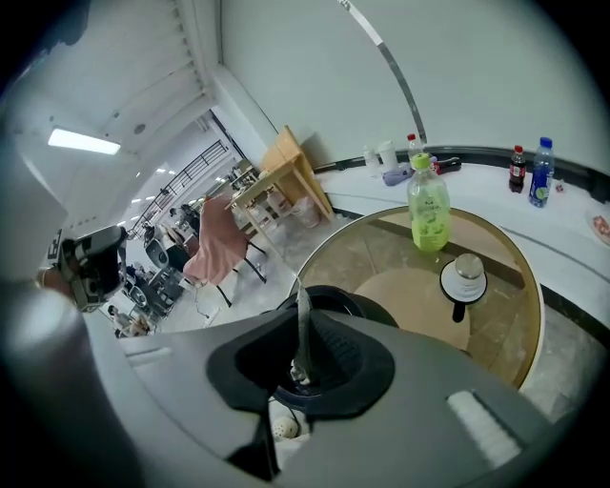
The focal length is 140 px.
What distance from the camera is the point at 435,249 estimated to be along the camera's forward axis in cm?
24.7

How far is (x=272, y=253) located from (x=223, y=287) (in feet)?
2.75

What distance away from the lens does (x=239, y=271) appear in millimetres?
1792

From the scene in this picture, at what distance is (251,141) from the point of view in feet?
6.94

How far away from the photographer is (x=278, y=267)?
1390 millimetres

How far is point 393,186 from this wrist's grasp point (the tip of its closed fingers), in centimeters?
78.0

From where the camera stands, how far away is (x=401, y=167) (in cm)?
60.8

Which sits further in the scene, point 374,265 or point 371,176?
point 371,176

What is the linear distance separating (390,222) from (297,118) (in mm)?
1359

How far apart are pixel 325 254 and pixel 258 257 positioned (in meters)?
1.45

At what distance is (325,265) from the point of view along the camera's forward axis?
503mm

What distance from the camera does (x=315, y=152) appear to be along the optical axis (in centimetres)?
138.2

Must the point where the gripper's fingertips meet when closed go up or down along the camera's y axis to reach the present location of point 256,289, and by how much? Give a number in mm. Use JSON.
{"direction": "down", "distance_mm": 441}

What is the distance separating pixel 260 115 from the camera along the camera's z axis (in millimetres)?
1567

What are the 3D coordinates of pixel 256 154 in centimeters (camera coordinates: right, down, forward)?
(-90.9, -155.7, 240.5)

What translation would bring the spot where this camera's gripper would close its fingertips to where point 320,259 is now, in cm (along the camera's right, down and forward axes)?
(6.0, 2.3, 39.2)

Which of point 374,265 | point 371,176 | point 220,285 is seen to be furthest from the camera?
point 220,285

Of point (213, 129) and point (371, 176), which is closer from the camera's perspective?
point (371, 176)

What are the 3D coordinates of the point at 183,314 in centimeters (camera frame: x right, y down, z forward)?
(-202.6, 126.3, 180.5)

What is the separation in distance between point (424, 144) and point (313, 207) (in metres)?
1.07

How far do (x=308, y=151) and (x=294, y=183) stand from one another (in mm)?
444

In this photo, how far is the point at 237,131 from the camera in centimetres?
224.6

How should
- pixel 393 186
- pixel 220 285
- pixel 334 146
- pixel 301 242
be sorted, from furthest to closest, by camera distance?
1. pixel 220 285
2. pixel 301 242
3. pixel 334 146
4. pixel 393 186

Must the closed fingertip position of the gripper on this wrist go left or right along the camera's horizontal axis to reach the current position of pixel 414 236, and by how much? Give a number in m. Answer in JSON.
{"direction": "right", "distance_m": 0.250}

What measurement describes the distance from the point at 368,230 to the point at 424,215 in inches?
10.96

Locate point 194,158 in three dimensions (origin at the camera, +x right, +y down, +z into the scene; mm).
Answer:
(-5295, -3807, 5386)

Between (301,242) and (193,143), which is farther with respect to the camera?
(193,143)
